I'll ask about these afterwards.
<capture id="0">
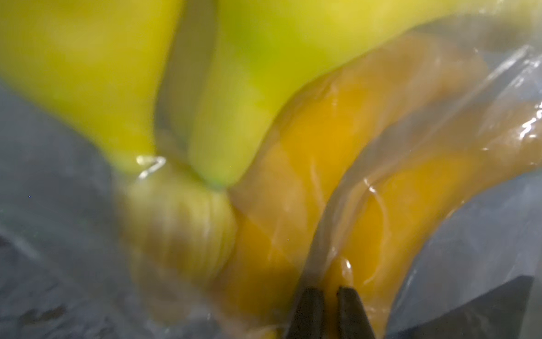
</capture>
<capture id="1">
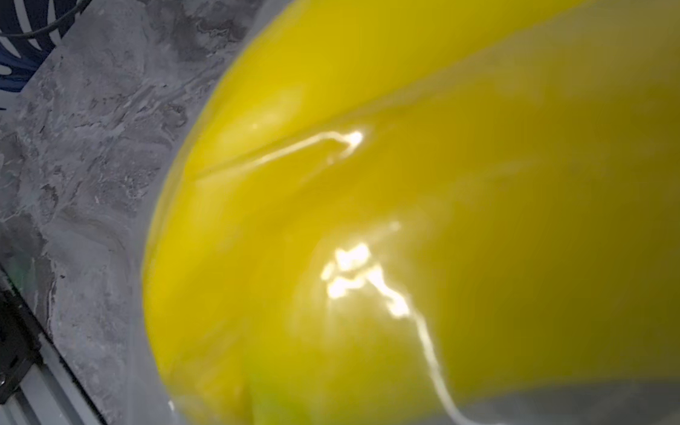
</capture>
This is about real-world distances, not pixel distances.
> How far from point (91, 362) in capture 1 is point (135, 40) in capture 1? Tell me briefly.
About 38 cm apart.
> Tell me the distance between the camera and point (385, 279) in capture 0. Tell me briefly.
Close to 10 cm.
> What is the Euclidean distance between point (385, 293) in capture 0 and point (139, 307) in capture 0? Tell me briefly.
roughly 7 cm
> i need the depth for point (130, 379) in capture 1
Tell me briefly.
About 29 cm.
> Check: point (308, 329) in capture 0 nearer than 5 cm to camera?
no
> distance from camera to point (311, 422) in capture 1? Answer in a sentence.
The camera is 8 cm from point (311, 422) in capture 1.
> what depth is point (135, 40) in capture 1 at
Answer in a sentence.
That's 50 cm.
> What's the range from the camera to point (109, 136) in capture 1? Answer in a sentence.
That's 43 cm.
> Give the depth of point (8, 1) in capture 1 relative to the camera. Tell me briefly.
53 cm or so.
